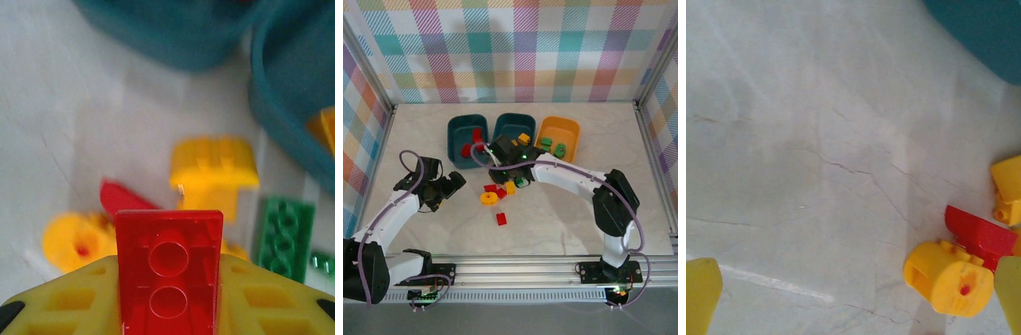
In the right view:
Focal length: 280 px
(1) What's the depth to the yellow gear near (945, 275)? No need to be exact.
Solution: Roughly 18 centimetres
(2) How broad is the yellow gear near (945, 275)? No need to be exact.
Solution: Roughly 4 centimetres
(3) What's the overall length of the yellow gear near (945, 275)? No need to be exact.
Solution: Roughly 7 centimetres
